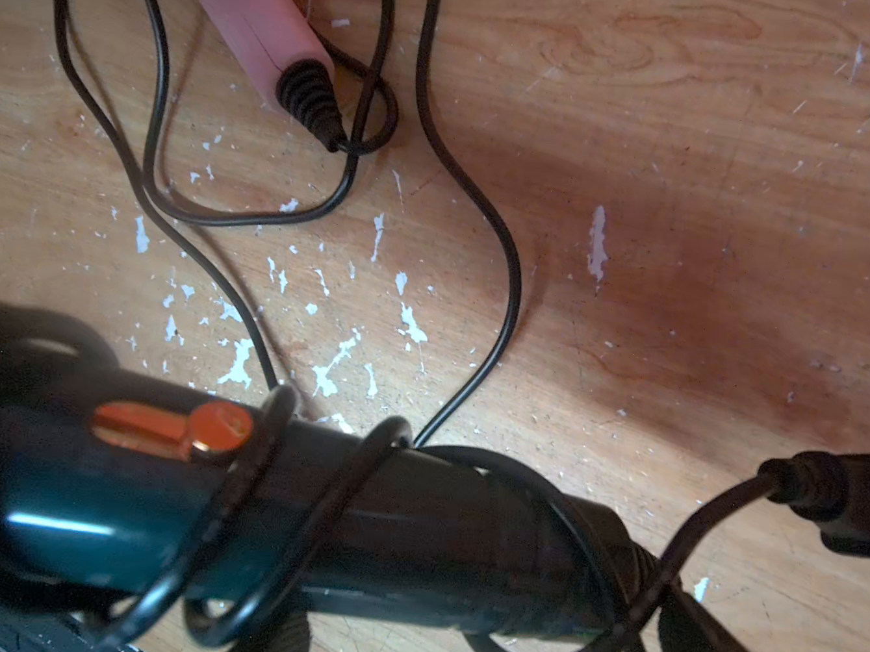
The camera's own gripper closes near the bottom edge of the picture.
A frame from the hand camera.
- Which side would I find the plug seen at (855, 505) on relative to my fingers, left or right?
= right
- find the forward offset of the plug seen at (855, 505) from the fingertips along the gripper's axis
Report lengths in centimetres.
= 1.8
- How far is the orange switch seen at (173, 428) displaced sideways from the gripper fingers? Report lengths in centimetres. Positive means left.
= +5.0
